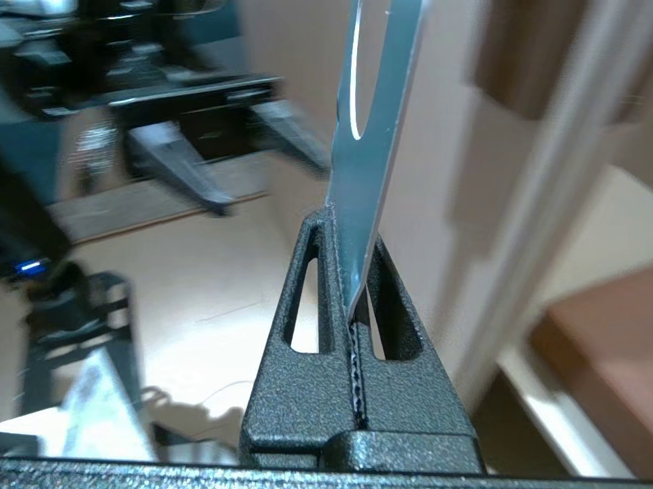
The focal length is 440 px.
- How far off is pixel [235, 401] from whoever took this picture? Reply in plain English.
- The camera sees pixel [235, 401] at a depth of 1036 millimetres.
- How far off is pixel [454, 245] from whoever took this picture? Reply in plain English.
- The camera sees pixel [454, 245] at a depth of 488 millimetres.
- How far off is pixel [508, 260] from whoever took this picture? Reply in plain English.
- The camera sees pixel [508, 260] at a depth of 413 millimetres.
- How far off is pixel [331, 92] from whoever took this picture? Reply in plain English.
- The camera sees pixel [331, 92] at a depth of 659 millimetres.
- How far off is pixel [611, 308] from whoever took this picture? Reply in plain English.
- The camera sees pixel [611, 308] at a depth of 597 millimetres.
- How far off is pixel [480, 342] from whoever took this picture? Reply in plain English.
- The camera sees pixel [480, 342] at a depth of 511 millimetres.
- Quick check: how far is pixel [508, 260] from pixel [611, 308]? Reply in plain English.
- The distance separating pixel [508, 260] and pixel [611, 308] is roughly 285 millimetres.
